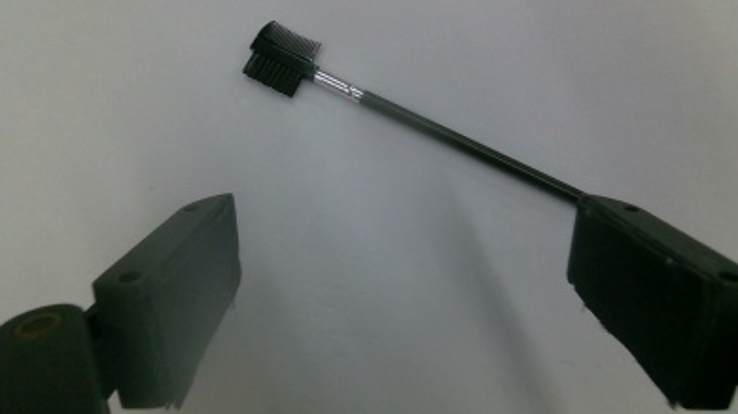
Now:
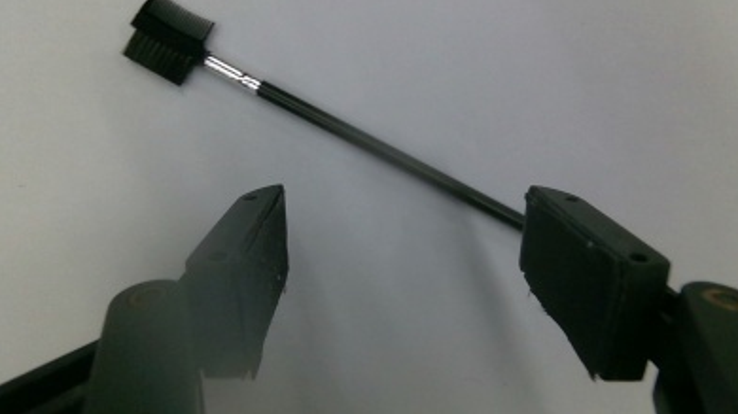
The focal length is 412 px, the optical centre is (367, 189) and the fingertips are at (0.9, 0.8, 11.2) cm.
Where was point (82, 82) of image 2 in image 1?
[205, 97]
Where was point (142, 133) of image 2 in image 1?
[257, 139]
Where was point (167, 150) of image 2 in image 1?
[278, 153]
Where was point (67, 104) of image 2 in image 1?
[191, 117]
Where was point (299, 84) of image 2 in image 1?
[397, 92]
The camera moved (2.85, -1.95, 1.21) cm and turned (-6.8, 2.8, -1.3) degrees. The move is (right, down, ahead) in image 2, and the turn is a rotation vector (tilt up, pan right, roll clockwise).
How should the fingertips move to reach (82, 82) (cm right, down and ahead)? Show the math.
In image 1: (205, 97)
Lens distortion: small
Corrected for the turn = (205, 97) rotated by (6.8, -2.8, 1.3) degrees = (178, 37)
Shift in x = 178 − 82 = 96 px
Pixels from centre = 178 − 367 = -189 px
Depth = (focal length × move right − pixels from centre × move ahead) ÷ shift = (412 × 2.85 − (-189) × 1.21) ÷ 96 = (1174.2 − (-228.69)) ÷ 96 = 1402.89 ÷ 96 = 14.6 cm
Right of the camera = (x − centre x) × depth ÷ focal length = (82 − 367) × 14.6 ÷ 412 = -10.1 cm
Down from the camera = (y − centre y) × depth ÷ focal length = (82 − 189) × 14.6 ÷ 412 = -3.8 cm
Offset = (right, down, depth) − fingertips = (-10.1, -3.8, 14.6) − (0.9, 0.8, 11.2) = (-11.0, -4.6, 3.4) cm
Between the fingers? no
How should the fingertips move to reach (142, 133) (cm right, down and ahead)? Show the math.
In image 1: (257, 139)
Lens distortion: small
Corrected for the turn = (257, 139) rotated by (6.8, -2.8, 1.3) degrees = (234, 84)
Shift in x = 234 − 142 = 92 px
Pixels from centre = 234 − 367 = -133 px
Depth = (focal length × move right − pixels from centre × move ahead) ÷ shift = (412 × 2.85 − (-133) × 1.21) ÷ 92 = (1174.2 − (-160.93)) ÷ 92 = 1335.13 ÷ 92 = 14.5 cm
Right of the camera = (x − centre x) × depth ÷ focal length = (142 − 367) × 14.5 ÷ 412 = -7.9 cm
Down from the camera = (y − centre y) × depth ÷ focal length = (133 − 189) × 14.5 ÷ 412 = -2.0 cm
Offset = (right, down, depth) − fingertips = (-7.9, -2.0, 14.5) − (0.9, 0.8, 11.2) = (-8.8, -2.8, 3.3) cm
Between the fingers? no
